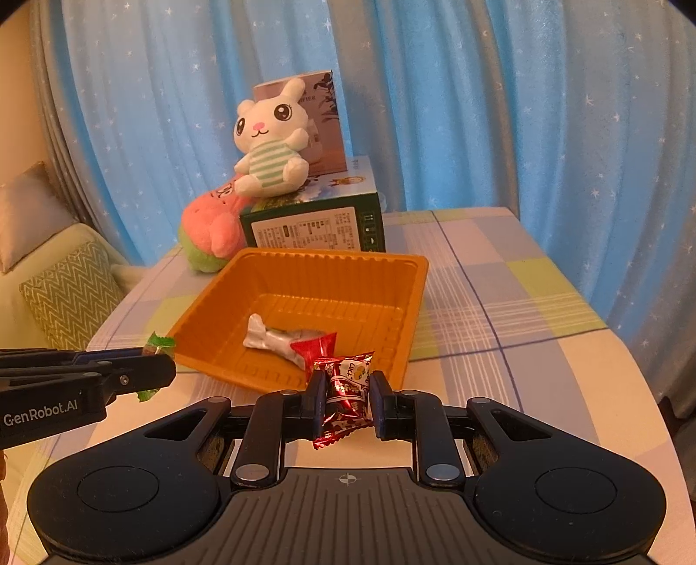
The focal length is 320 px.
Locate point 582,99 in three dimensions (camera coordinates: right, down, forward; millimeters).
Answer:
(495, -426, 452)

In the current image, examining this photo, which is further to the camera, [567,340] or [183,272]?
[183,272]

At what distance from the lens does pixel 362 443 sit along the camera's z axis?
283 mm

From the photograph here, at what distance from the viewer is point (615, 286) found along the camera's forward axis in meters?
0.697

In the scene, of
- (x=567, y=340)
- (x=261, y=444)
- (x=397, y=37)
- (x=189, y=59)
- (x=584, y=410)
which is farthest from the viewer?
(x=189, y=59)

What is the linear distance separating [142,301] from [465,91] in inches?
30.96

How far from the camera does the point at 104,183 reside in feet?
3.358

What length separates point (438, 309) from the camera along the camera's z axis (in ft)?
1.341

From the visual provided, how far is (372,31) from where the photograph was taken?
18.45 inches

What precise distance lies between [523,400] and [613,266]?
0.672 metres

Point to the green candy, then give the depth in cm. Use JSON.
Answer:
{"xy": [159, 341], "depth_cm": 16.3}

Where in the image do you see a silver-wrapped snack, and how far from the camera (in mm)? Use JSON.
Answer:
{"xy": [279, 341], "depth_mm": 365}

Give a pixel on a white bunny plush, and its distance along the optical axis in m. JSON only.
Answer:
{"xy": [272, 139], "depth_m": 0.420}

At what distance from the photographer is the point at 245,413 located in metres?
0.087

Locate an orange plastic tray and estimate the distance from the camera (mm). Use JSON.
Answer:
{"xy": [348, 270], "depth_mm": 413}

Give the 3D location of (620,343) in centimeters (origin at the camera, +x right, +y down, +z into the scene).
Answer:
(34.0, 5.4, 29.7)

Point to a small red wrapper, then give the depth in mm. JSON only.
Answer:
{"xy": [316, 346], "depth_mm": 332}

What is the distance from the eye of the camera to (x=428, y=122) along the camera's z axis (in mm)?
653

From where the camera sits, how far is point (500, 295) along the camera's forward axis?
1.342 feet

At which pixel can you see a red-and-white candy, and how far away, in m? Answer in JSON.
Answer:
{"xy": [348, 387], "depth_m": 0.132}

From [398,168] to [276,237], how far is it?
345mm

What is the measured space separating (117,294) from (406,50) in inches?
50.88

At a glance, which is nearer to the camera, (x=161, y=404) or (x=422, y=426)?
(x=422, y=426)
